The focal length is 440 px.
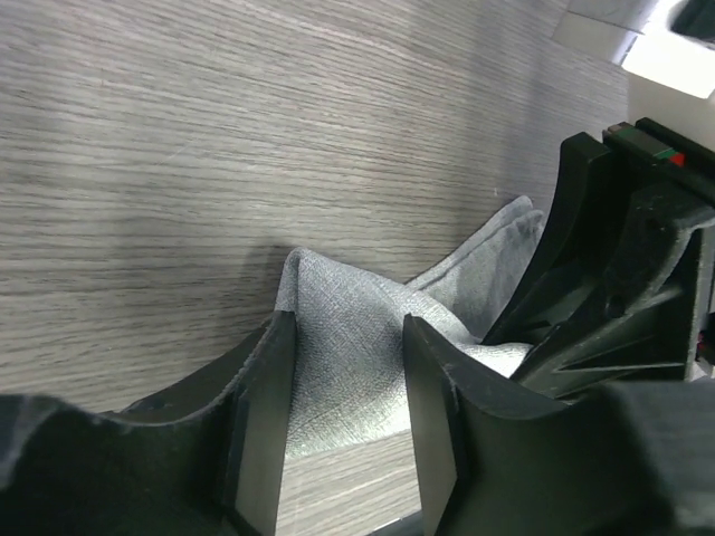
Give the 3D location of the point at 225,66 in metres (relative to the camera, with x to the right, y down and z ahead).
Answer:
(-0.043, -0.065, 0.139)

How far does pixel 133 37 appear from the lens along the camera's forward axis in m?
0.123

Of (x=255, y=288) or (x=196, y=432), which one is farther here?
(x=255, y=288)

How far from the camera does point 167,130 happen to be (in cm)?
13.2

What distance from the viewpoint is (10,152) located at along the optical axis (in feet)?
0.367

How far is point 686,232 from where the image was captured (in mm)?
131

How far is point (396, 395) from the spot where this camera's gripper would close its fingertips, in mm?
33

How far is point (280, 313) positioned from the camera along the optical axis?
141 mm

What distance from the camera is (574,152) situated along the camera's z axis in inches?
6.86

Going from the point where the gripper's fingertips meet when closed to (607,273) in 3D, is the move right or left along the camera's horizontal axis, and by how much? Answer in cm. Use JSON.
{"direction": "right", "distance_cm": 9.6}

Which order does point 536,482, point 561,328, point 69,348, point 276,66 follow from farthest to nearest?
point 561,328 → point 276,66 → point 69,348 → point 536,482

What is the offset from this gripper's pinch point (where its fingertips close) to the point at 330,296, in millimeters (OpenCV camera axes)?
(-7, -9, 4)

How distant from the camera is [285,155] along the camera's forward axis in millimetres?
156

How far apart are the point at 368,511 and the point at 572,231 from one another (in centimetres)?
16.2

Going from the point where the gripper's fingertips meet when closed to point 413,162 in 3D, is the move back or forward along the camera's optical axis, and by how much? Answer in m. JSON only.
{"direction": "forward", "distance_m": 0.042}

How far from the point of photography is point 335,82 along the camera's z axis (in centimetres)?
16.3

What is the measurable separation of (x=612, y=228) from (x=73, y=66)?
201 mm

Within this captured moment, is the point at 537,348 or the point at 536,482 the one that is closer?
the point at 536,482

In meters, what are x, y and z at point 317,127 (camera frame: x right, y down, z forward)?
(-0.015, -0.053, 0.162)

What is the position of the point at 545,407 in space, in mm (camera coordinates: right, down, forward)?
(30, 22, 70)

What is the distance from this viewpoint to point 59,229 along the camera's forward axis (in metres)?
0.121

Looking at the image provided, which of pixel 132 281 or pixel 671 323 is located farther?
pixel 671 323

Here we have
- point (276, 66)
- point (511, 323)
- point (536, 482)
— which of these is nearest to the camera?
point (536, 482)

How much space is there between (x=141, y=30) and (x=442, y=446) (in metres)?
0.135

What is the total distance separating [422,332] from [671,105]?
0.120 m

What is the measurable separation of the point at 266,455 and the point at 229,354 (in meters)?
0.025
